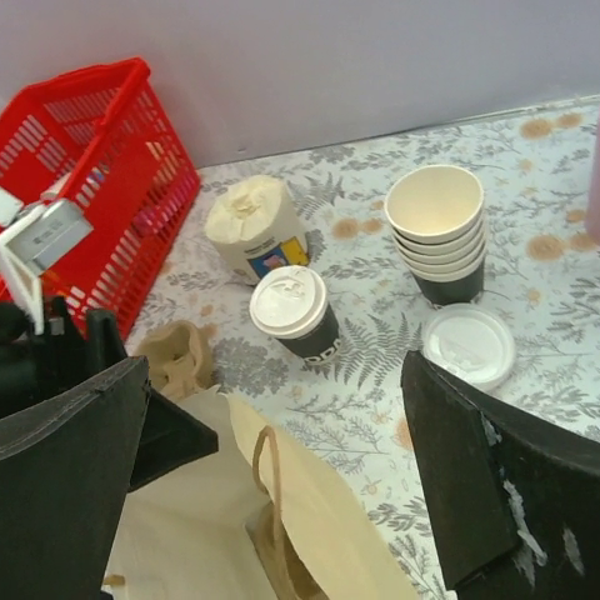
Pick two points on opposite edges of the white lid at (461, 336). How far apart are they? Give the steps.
Real size ≈ 9.2 cm
Opposite edges: (432, 319), (511, 366)
Apparent size = sqrt((511 - 432)^2 + (366 - 319)^2) = 92 px
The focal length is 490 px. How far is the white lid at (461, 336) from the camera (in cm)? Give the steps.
Depth = focal length * real size / apparent size = 490 * 9.2 / 92 = 49.0 cm
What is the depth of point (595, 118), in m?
0.638
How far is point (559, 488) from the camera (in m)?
0.067
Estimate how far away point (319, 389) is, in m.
0.600
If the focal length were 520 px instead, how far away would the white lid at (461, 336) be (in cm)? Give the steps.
Depth = focal length * real size / apparent size = 520 * 9.2 / 92 = 52.0 cm
